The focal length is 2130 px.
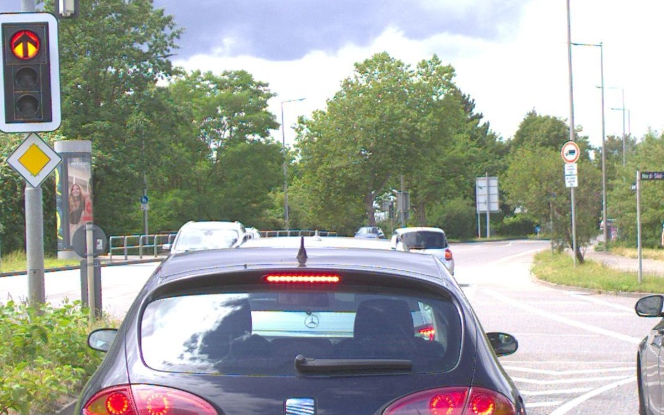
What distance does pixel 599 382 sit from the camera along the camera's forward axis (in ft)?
71.1

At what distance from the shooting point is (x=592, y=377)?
22509 mm

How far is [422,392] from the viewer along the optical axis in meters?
7.31

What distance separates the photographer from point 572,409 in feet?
60.6

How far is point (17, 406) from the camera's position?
13.4 meters

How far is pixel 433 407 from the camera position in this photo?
7.28 metres

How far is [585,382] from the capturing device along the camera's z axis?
21701 mm
